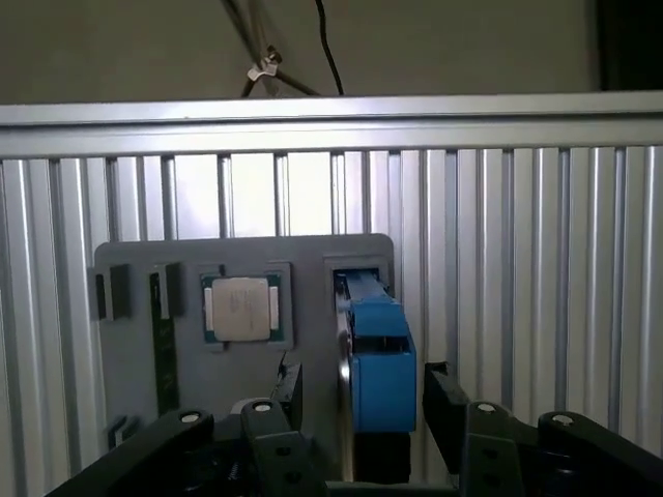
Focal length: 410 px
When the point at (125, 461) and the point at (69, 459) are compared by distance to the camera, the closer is the point at (125, 461).
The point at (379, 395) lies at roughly 132 millimetres from the camera.
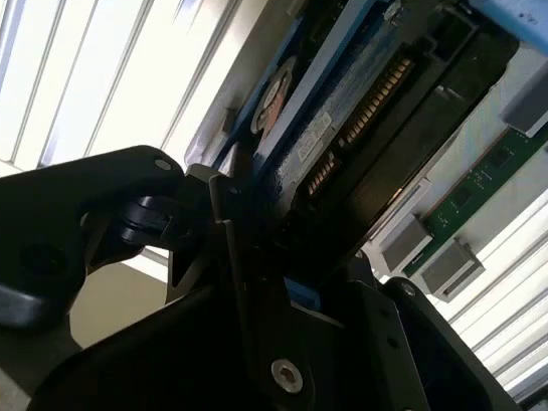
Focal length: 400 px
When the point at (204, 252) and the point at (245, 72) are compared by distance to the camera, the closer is the point at (204, 252).
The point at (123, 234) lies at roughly 95 millimetres from the camera.
